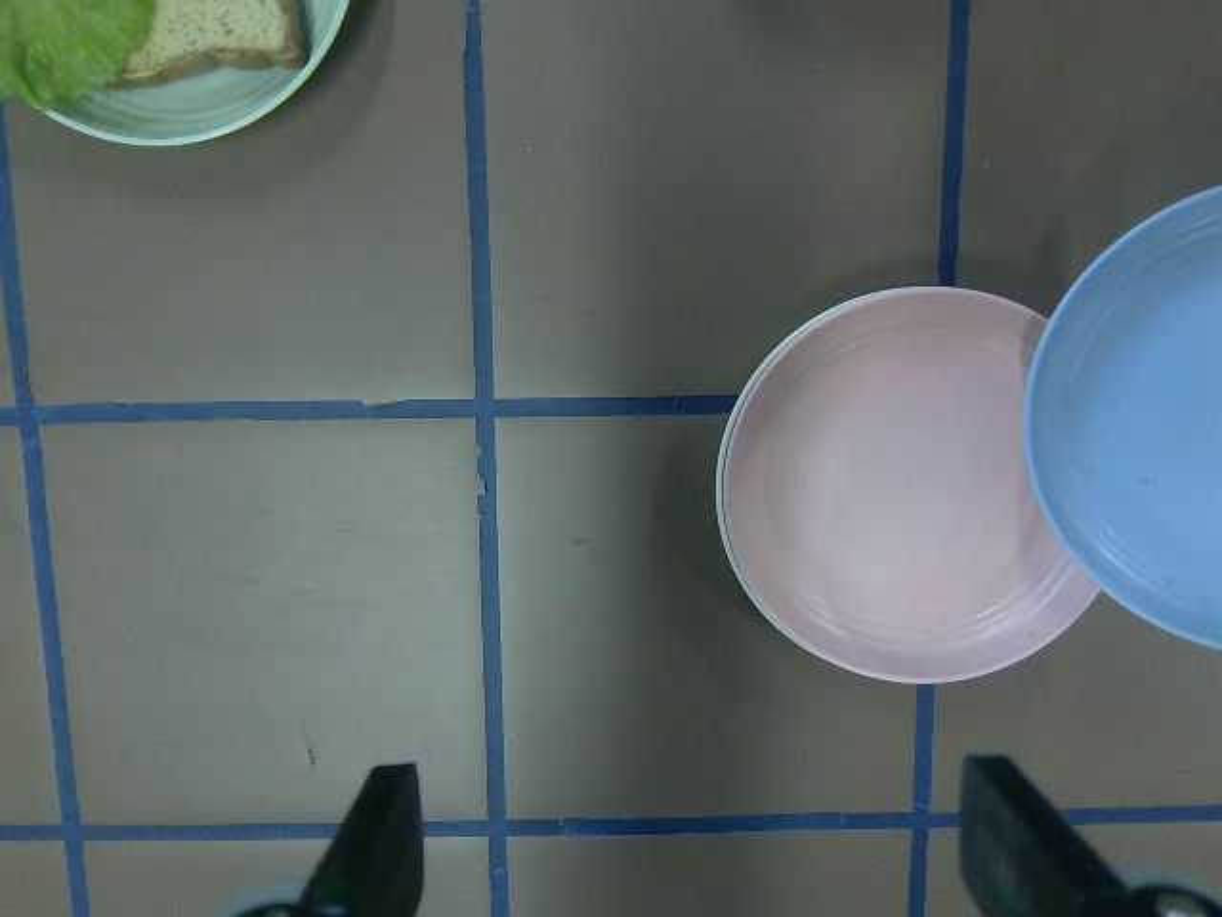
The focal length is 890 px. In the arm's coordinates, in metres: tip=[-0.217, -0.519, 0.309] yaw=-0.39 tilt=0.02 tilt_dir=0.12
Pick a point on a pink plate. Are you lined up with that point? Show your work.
Pink plate: at (888, 535)
Going straight down, the gripper lands at: (634, 507)
Offset right in the picture ≈ 0.135 m
Offset up in the picture ≈ -0.018 m
Picture right, in the arm's axes = (cos(yaw), sin(yaw)) = (cos(-0.39), sin(-0.39)) = (0.925, -0.380)
Picture up, in the arm's axes = (-sin(yaw), cos(yaw)) = (0.380, 0.925)
Move = offset right × picture right + offset up × picture up = 0.135 × (0.925, -0.380) + (-0.018) × (0.380, 0.925) = (0.118, -0.068) m
Goal = tip + move = (-0.217, -0.519) + (0.118, -0.068) = (-0.099, -0.587) m
Length of the move = √(0.118² + (-0.068)²) = 0.136 m
Lined up (within 0.02 m)? 0.136 ≥ 0.02, so no
